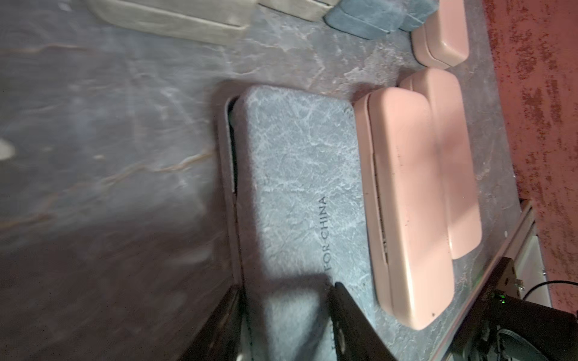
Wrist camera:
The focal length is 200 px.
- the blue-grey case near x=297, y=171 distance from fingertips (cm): 5.4
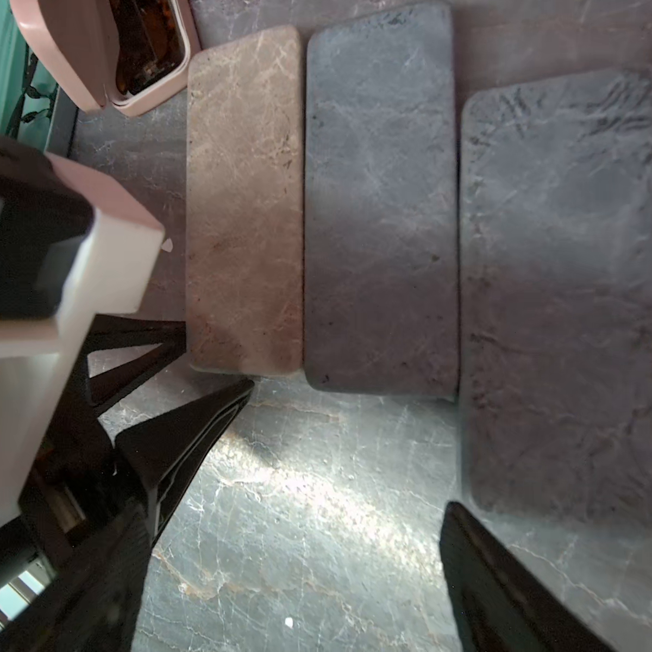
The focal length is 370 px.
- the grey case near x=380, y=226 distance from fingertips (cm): 11.6
